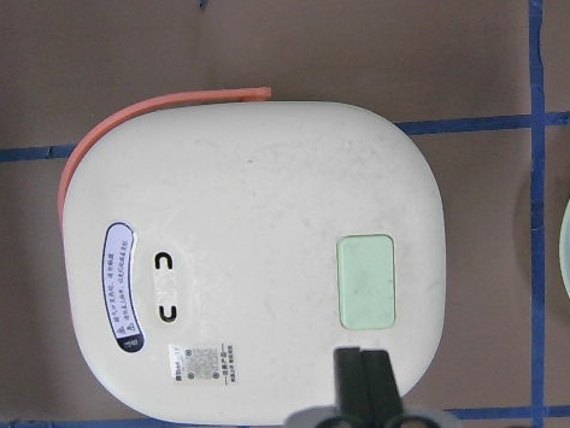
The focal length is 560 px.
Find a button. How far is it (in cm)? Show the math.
Pixel: (366, 256)
Opposite edges: (365, 235), (367, 328)
Apparent span = √((367 − 365)² + (328 − 235)²) = 93 px
Physical span ≈ 4.4 cm
Distance = focal length × physical span / apparent span = 560 × 4.4 / 93 = 26.5 cm
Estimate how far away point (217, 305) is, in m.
0.257
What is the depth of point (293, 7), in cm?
41.3
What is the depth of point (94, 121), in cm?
43.7
